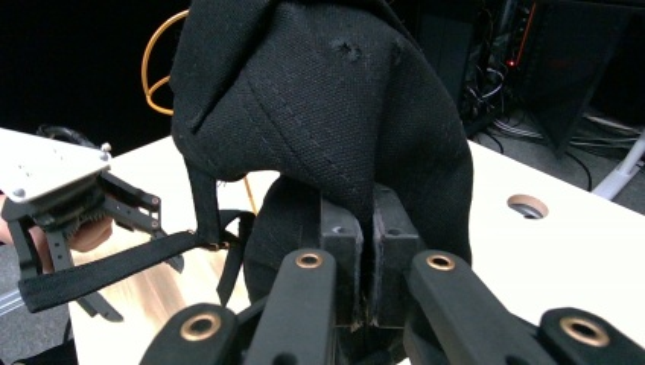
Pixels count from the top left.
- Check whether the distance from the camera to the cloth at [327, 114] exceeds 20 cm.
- no
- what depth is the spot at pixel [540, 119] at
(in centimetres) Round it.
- 161 cm
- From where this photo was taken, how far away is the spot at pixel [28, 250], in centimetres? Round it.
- 24 cm
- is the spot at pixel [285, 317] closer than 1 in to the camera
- no
